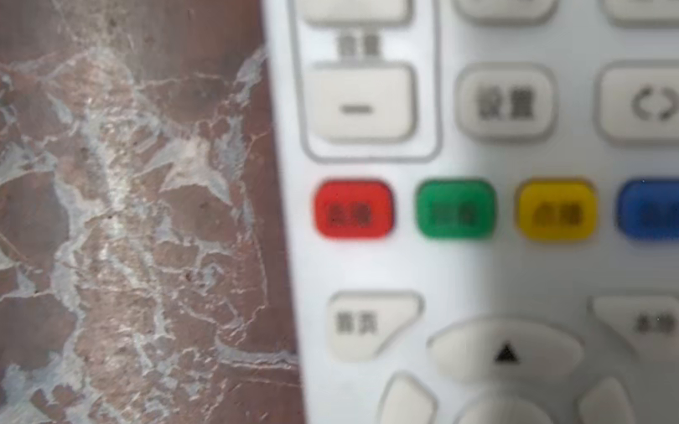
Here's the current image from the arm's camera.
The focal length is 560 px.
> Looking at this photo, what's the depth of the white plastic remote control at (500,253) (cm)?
The camera is 5.7 cm from the white plastic remote control at (500,253).
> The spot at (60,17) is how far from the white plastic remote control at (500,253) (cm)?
About 17.9 cm apart.
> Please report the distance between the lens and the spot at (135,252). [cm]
The camera is 19.7 cm from the spot at (135,252).
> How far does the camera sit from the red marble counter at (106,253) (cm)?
The red marble counter at (106,253) sits about 19.7 cm away.
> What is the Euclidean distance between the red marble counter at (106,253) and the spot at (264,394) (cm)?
Best guess: 6.2 cm.
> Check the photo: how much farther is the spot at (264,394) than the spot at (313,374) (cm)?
Something like 12.9 cm.
